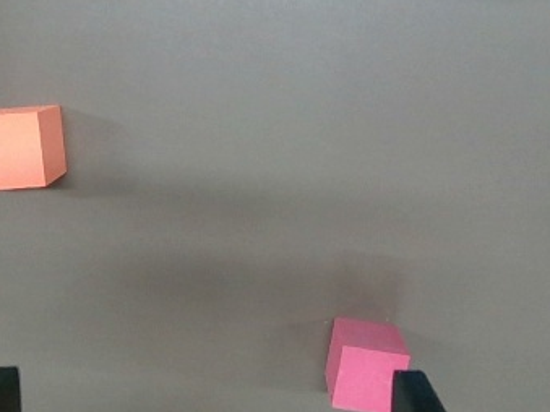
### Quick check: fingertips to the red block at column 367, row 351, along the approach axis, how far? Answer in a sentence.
Along the gripper's pointing direction, the red block at column 367, row 351 lies ahead of the fingertips by 0.36 meters.

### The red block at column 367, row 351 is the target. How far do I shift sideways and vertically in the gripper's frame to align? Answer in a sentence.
The in-plane displacement from the gripper axis to the red block at column 367, row 351 amounts to 0.11 meters to the right and 0.15 meters down.

